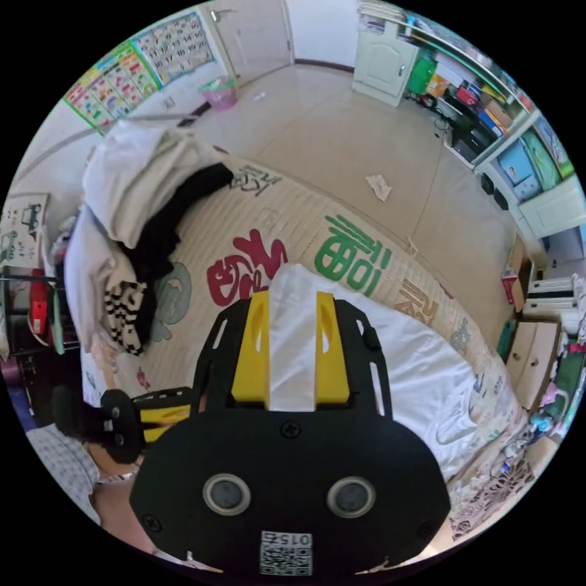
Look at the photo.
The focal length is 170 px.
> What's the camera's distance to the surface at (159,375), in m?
0.215
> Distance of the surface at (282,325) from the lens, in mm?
203
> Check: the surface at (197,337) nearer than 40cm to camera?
yes
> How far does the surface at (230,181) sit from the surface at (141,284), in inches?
7.4
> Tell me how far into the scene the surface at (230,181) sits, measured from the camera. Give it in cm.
21.1
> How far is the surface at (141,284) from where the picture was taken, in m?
0.172
